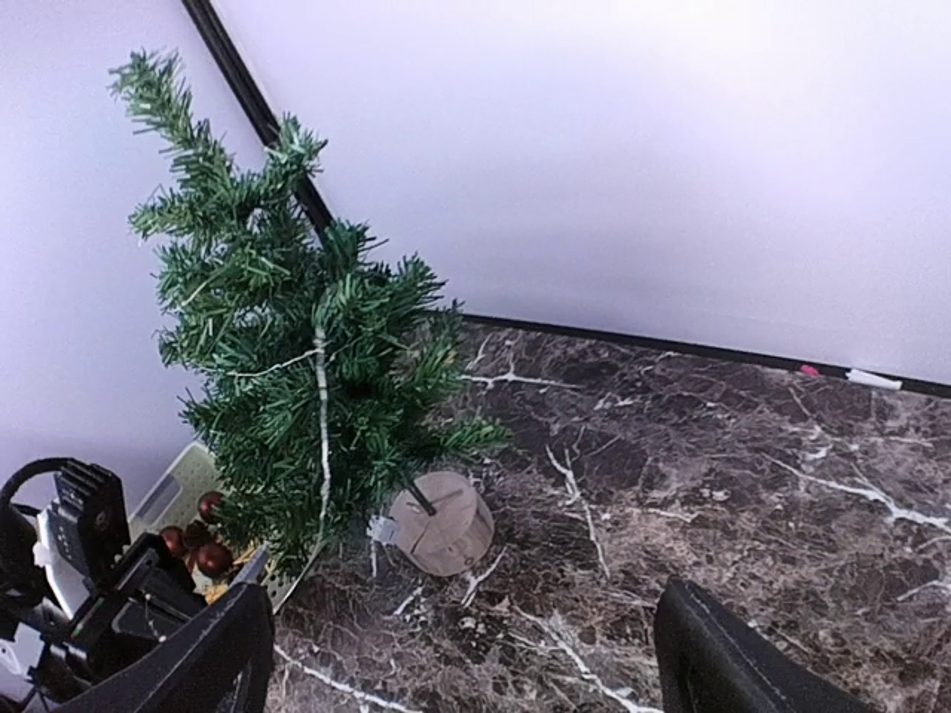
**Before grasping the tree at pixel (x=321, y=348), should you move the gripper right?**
no

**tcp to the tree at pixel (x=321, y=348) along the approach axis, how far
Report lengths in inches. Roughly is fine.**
Roughly 7 inches.

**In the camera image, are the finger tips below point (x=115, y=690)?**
No.

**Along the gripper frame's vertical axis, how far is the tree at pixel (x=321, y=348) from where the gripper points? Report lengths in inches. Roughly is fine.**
Down by 1 inch.

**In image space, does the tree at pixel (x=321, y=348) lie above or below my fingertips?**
The tree at pixel (x=321, y=348) appears above the fingertips in the frame.

